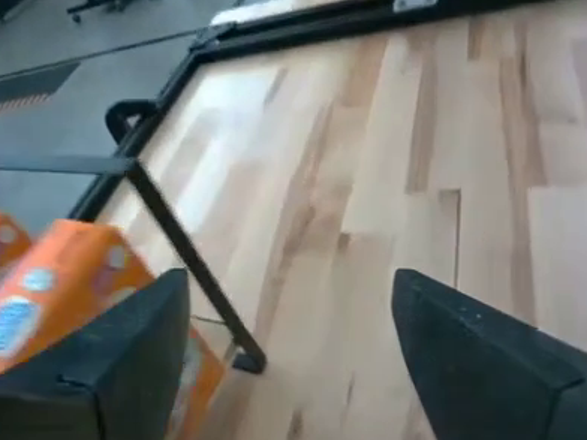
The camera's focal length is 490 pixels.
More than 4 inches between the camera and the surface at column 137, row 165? yes
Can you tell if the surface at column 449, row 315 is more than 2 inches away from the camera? yes
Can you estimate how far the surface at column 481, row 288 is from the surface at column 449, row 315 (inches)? 10.1 inches
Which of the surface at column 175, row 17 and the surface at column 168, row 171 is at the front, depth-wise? the surface at column 168, row 171
